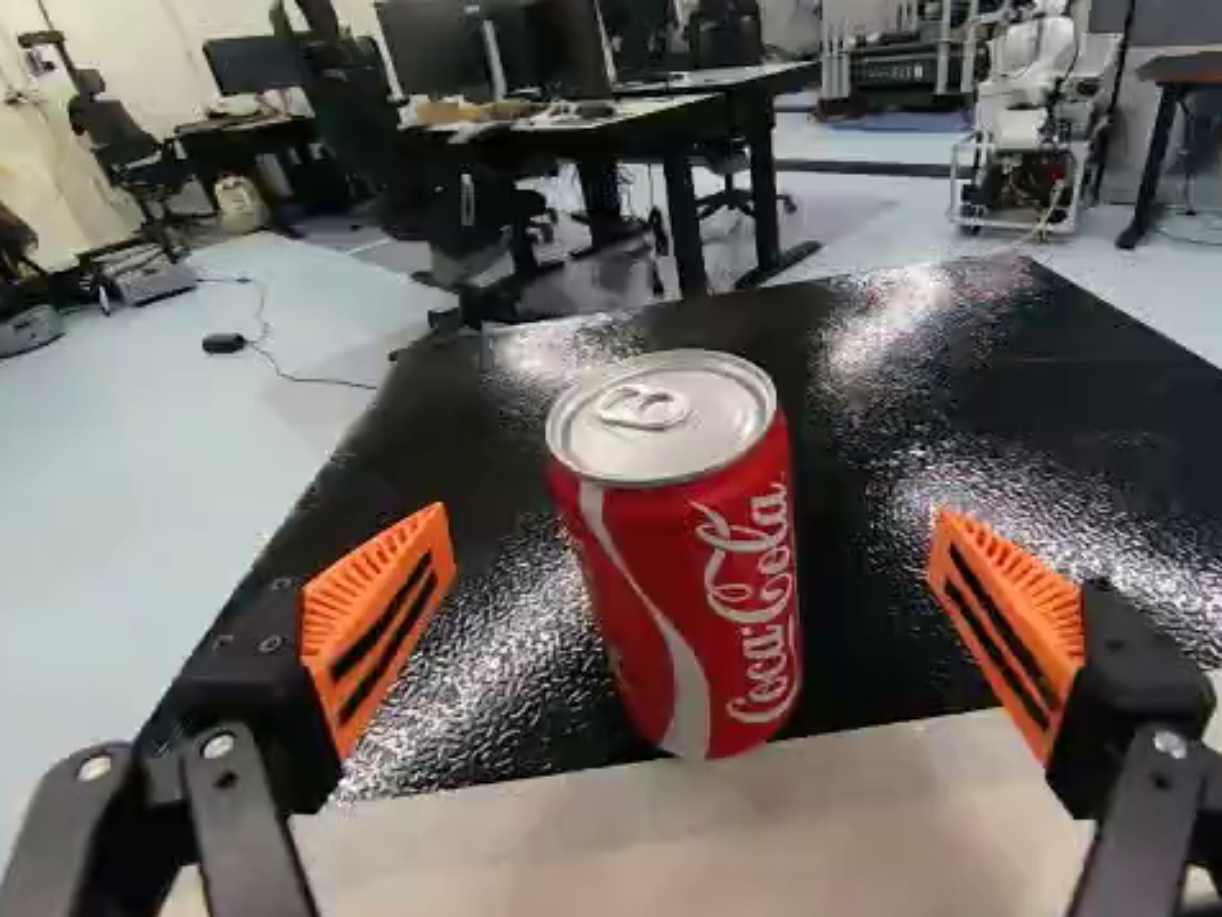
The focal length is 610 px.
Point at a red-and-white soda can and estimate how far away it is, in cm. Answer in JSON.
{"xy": [690, 585], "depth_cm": 13.9}
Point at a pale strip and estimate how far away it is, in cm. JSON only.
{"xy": [690, 859], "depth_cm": 15.3}
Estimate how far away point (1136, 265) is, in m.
2.362
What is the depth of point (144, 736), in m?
0.204
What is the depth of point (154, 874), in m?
0.104
